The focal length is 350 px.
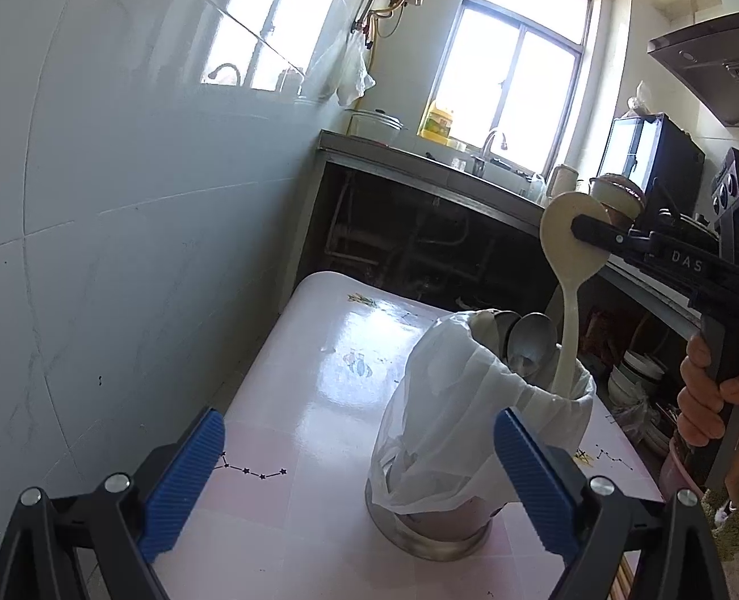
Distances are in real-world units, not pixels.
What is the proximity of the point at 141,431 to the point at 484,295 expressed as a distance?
4.798ft

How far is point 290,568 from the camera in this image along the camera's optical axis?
174mm

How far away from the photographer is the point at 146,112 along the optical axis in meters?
0.313

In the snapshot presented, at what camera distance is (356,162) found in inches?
46.44

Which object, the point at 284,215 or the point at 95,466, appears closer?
the point at 95,466

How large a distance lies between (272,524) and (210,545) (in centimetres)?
4.9

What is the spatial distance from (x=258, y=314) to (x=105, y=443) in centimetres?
76.0

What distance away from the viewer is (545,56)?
1.463 m

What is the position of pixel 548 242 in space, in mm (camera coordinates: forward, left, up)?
(218, -124, 41)

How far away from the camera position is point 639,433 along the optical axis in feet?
2.060

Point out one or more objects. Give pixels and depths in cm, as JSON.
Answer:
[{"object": "pink table", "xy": [298, 561], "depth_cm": 18.0}, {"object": "tiled wall", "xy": [71, 221], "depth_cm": 26.0}, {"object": "white plastic bag", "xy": [446, 425], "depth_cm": 17.1}, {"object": "metal utensil holder", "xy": [437, 533], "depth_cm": 21.1}, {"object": "cream rice spoon", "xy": [565, 255], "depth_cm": 21.3}, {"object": "steel counter", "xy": [466, 180], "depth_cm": 115.7}]

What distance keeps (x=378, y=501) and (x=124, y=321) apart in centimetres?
42.7

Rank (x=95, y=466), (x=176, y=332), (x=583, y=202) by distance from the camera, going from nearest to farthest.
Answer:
(x=583, y=202) < (x=95, y=466) < (x=176, y=332)

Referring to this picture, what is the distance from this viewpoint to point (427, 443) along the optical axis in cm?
17.8

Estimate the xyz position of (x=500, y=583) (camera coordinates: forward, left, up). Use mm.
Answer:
(193, -107, -220)

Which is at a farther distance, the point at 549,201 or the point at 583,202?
the point at 549,201

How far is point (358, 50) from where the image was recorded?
0.979 meters

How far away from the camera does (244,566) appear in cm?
16.3
